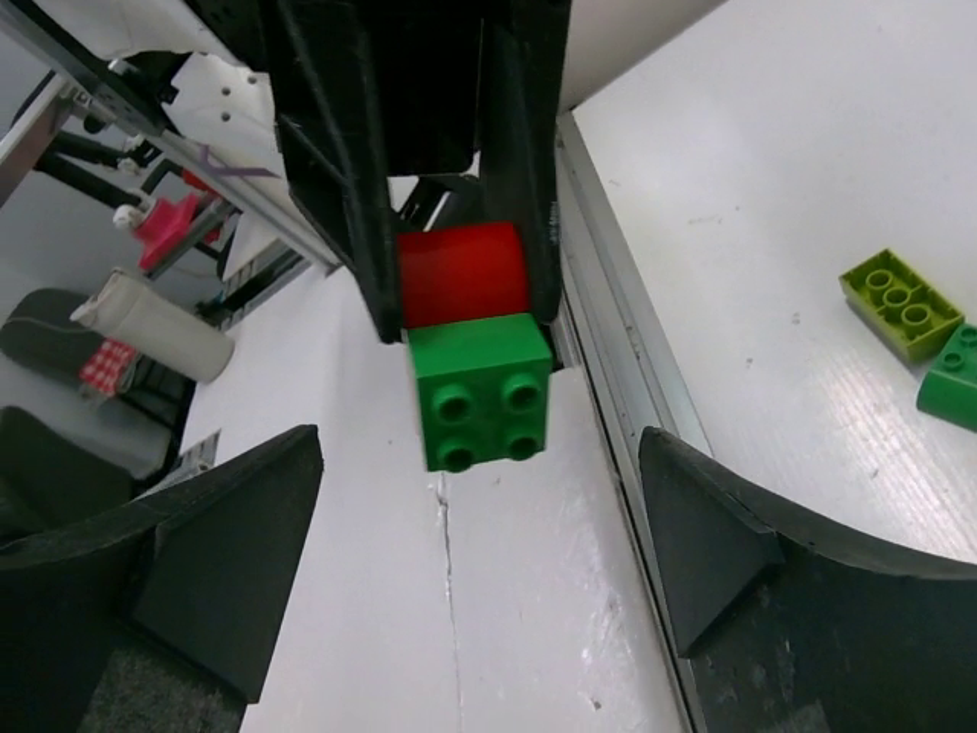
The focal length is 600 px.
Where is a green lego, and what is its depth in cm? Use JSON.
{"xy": [480, 370], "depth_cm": 13.0}
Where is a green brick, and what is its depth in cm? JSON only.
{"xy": [948, 393], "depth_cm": 30.3}
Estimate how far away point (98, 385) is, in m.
2.467
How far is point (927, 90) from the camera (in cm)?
41.6
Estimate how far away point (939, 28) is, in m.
0.436
